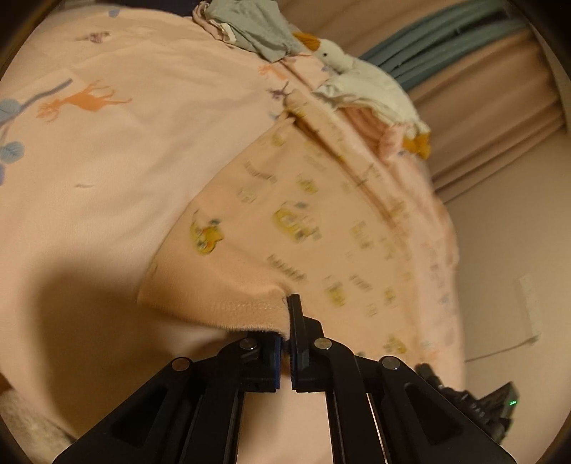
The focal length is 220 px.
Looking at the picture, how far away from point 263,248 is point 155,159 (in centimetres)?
9.1

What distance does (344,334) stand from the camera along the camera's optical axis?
15.3 cm

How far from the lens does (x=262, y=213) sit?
0.152 m

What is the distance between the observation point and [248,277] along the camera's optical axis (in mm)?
119

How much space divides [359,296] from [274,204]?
0.368ft

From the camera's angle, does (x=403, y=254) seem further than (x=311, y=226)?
Yes

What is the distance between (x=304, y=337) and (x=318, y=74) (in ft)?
2.133

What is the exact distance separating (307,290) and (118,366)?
12.3 cm

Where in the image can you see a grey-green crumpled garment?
(257, 28)

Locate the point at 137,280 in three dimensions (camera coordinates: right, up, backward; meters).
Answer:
(-0.068, -0.017, -0.084)

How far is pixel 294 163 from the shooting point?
0.216 meters

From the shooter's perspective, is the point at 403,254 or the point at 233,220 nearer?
the point at 233,220

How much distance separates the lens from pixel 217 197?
5.21 inches

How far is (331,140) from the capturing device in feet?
1.036

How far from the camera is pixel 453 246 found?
75.0cm

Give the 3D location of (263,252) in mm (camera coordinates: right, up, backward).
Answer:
(-13, -6, -136)

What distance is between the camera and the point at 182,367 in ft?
0.201

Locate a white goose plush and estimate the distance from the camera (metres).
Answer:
(360, 82), 0.479 metres

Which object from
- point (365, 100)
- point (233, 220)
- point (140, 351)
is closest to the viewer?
point (140, 351)
